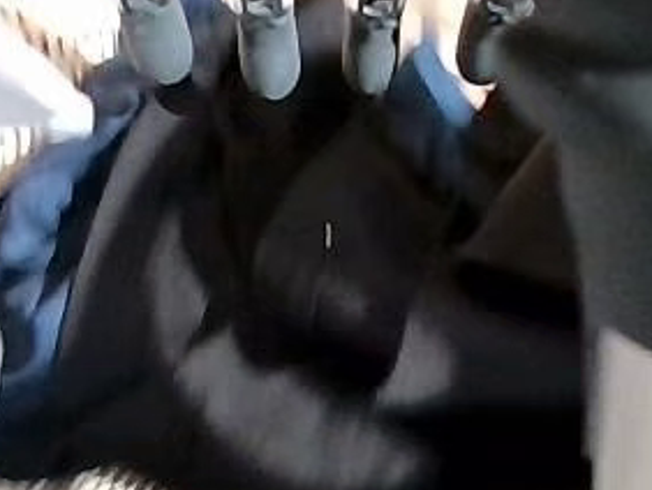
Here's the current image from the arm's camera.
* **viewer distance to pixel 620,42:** 58 millimetres
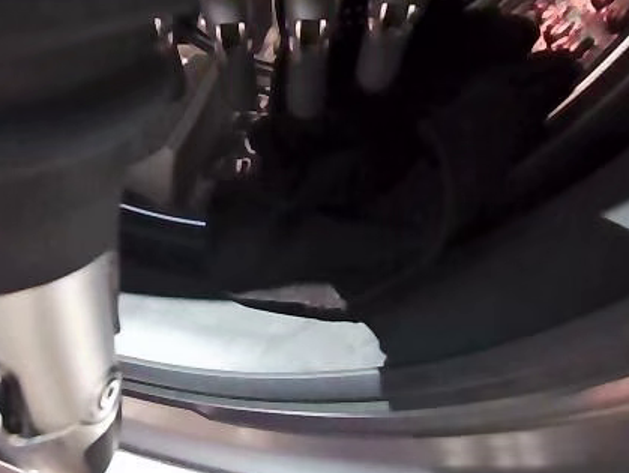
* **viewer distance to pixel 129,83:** 61 millimetres
